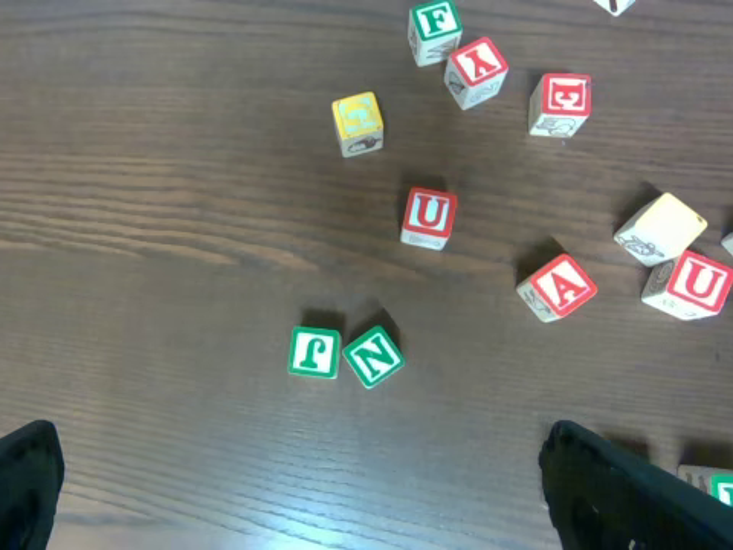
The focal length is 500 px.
Tell me, which is closer to the gripper's fingertips: the green-framed cube at (426, 54) or the yellow block at (356, 109)?
The yellow block
the move from the green-edged block at (373, 356) to the yellow block at (356, 109) in camera left/right, up/down, forward/back? [inches]
0.2 in left, then 6.5 in up, then 1.4 in forward
